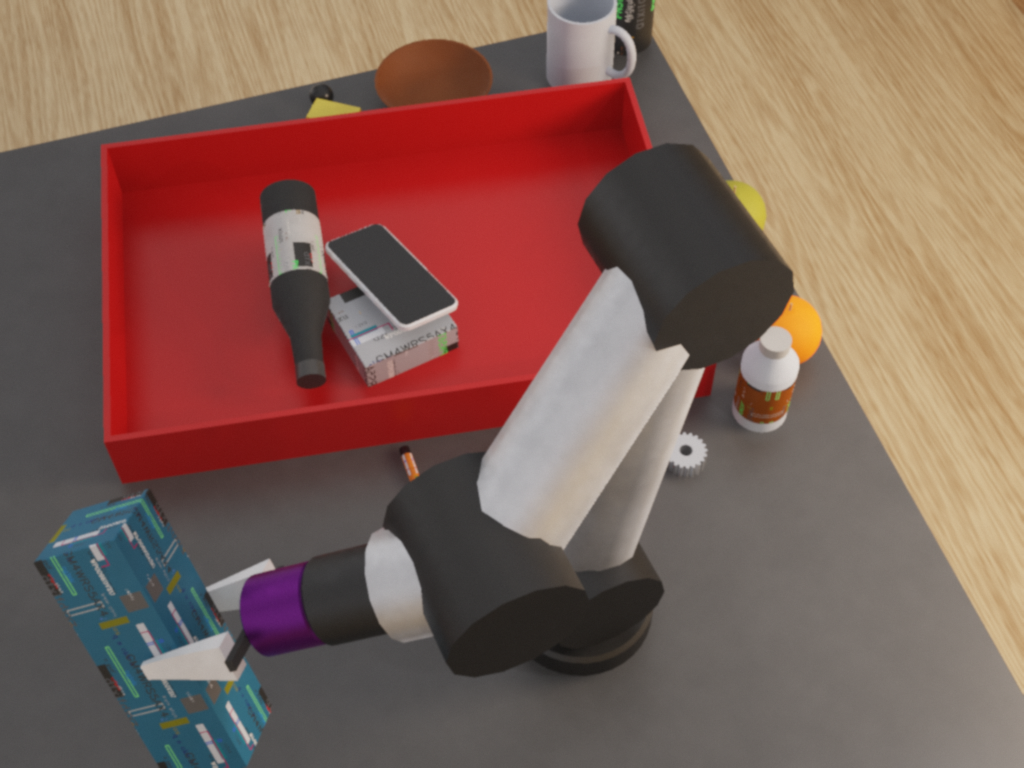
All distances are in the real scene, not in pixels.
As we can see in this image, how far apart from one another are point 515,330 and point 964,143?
1477mm

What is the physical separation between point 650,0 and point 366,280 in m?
0.522

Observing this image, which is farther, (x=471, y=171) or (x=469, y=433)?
(x=471, y=171)

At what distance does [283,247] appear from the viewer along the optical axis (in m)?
1.458

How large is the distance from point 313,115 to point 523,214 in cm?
27.4

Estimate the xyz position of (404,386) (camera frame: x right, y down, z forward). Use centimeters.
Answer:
(-11.1, 0.3, 146.3)

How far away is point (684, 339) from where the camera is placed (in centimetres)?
91.6

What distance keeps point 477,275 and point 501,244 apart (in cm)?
5.2

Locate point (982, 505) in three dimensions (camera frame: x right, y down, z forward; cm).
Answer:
(73.1, 18.9, 219.7)

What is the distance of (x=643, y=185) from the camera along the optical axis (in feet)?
3.015

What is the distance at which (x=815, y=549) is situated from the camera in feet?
4.436

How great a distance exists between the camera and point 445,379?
1.467 metres

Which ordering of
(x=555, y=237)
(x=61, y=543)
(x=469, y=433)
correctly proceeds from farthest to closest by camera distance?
(x=555, y=237), (x=469, y=433), (x=61, y=543)

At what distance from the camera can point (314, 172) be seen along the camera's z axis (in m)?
1.640

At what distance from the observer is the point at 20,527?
137.3cm

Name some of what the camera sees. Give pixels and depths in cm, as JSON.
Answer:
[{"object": "ball", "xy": [321, 93], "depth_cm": 168.3}, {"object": "bottle", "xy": [297, 273], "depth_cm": 144.2}]

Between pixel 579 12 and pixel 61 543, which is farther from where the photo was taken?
pixel 579 12

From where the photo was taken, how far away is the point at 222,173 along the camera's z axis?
5.335 feet
